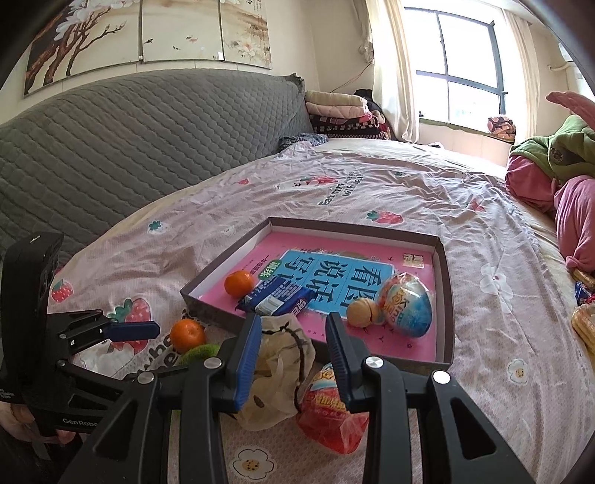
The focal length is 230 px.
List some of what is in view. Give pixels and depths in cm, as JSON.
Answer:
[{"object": "grey quilted headboard", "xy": [130, 141], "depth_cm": 59.3}, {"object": "plastic egg toy", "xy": [407, 303], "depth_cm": 18.0}, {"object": "cream drawstring pouch", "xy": [277, 376], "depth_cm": 11.9}, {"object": "red snack packet", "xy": [331, 413], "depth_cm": 11.0}]

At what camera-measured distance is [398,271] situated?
291 millimetres

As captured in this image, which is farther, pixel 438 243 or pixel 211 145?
pixel 211 145

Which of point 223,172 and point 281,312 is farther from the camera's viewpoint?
point 223,172

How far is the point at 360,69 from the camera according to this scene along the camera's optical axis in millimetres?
2060

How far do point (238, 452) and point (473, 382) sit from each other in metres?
0.221

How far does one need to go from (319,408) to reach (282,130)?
1.541 m

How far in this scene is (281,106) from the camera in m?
1.395

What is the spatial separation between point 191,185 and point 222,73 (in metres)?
0.695

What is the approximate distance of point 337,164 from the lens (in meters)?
0.798

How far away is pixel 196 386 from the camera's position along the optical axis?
59mm

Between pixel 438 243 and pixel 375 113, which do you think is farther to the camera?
pixel 375 113

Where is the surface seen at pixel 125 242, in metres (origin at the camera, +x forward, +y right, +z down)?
(0.438, -0.413, -0.009)

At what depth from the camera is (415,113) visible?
201.8cm

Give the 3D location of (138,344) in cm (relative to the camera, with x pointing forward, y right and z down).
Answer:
(21.0, -19.6, 12.2)

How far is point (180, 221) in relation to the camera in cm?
51.6

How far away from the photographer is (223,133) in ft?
3.240

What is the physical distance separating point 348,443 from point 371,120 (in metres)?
2.027
